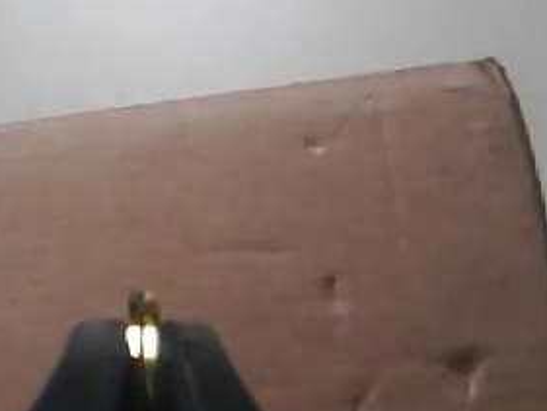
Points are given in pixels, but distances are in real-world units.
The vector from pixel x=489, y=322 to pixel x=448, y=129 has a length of four centimetres.
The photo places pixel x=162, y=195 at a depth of twenty centimetres.
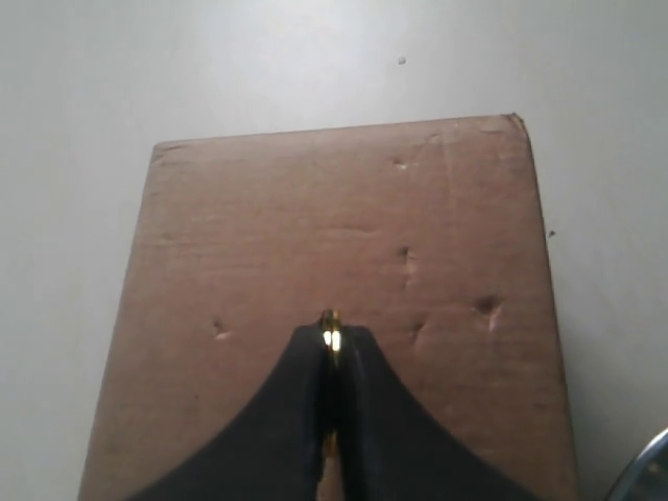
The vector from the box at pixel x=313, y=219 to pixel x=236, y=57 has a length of twenty-three centimetres.
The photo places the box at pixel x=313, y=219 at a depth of sixteen centimetres.
